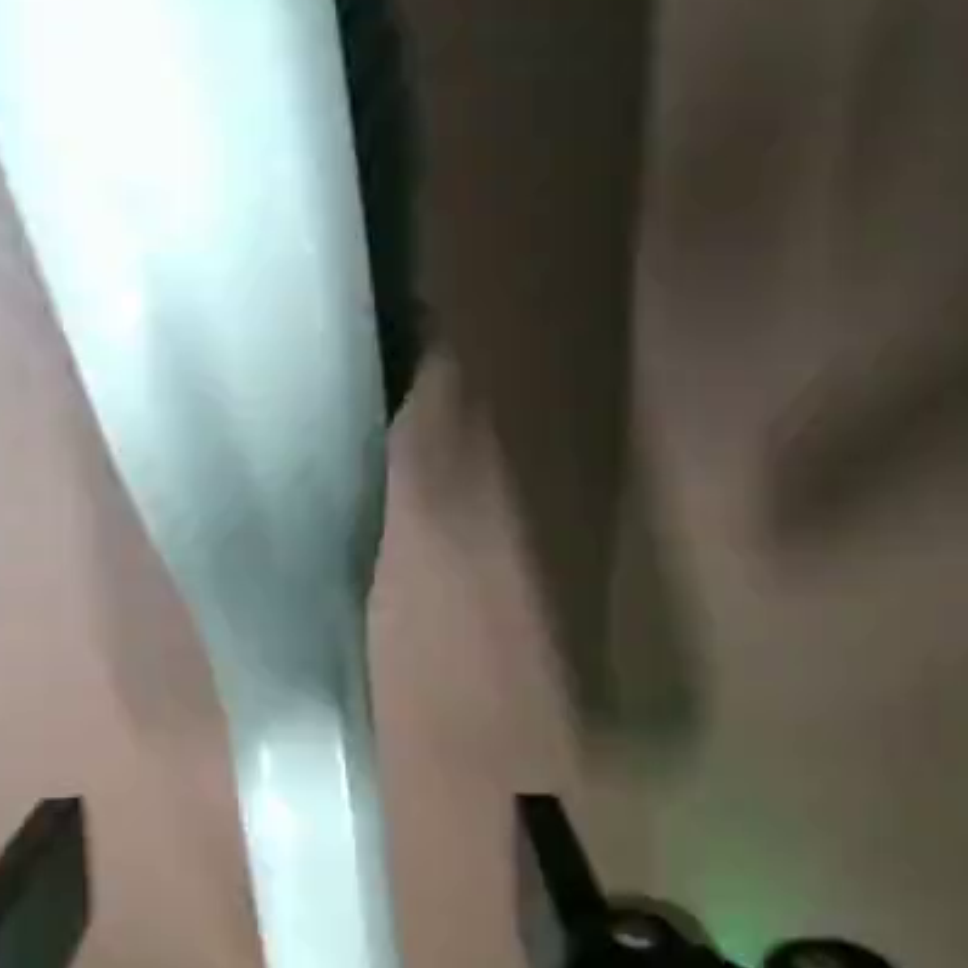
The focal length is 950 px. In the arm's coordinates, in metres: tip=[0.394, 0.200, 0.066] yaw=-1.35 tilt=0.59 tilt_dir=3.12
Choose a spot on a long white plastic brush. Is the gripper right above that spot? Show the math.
Long white plastic brush: pixel (152, 54)
Spot straight below the gripper: (306, 820)
Gap right in the picture ≈ -0.011 m
Gap up in the picture ≈ 0.117 m
Picture right, in the arm's axes = (cos(yaw), sin(yaw)) = (cos(-1.35), sin(-1.35)) = (0.219, -0.976)
Picture up, in the arm's axes = (-sin(yaw), cos(yaw)) = (0.976, 0.219)
Move = gap right * picture right + gap up * picture up = -0.011 * (0.219, -0.976) + 0.117 * (0.976, 0.219) = (0.112, 0.036) m
Target = tip + move = (0.394, 0.200) + (0.112, 0.036) = (0.506, 0.236) m
Length of the move = sqrt(0.112^2 + 0.036^2) = 0.118 m
Lined up (within 0.02 m)? 0.118 >= 0.02, so no
